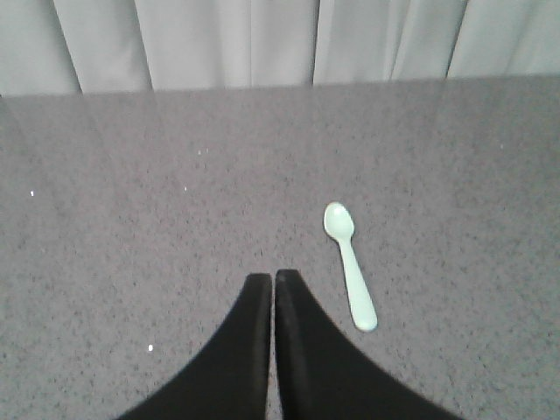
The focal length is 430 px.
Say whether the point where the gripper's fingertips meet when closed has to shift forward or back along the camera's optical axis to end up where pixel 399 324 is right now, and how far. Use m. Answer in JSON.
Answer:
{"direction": "forward", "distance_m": 0.284}

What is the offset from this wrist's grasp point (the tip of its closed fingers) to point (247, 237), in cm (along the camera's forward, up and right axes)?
(36.7, -2.3, -2.7)

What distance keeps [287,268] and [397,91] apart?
1.323 ft

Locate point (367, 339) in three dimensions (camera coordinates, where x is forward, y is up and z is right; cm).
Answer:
(39.4, -13.6, 8.8)

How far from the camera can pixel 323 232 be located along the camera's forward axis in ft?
1.603

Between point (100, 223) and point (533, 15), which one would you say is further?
point (533, 15)

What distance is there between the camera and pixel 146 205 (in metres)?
0.531

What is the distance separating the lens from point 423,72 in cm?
73.6

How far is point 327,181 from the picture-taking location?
55.2cm

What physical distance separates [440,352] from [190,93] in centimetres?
54.4

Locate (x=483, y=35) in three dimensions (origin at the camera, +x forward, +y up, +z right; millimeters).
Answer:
(689, 246, 337)

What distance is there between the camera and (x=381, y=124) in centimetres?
64.1

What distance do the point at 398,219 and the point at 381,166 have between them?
0.095 m

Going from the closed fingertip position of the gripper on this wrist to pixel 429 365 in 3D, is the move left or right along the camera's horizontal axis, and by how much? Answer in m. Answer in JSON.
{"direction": "right", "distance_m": 0.136}

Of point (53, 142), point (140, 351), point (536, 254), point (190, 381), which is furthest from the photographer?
point (53, 142)

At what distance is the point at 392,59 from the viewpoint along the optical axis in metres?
0.721

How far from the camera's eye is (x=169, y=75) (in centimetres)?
72.0

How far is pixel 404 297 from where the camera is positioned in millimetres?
425

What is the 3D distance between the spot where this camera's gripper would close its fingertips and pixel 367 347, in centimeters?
30.2

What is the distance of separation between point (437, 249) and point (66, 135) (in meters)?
0.537

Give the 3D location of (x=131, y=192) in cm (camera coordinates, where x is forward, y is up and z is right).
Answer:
(54.8, -0.3, -17.6)

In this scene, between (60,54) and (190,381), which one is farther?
(60,54)

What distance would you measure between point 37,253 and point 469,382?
45.1 centimetres

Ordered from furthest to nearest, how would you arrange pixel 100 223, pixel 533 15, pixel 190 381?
pixel 533 15 → pixel 100 223 → pixel 190 381

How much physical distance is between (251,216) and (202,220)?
58 mm

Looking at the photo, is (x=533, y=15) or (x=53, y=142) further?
(x=533, y=15)

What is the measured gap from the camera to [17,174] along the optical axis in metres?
0.583
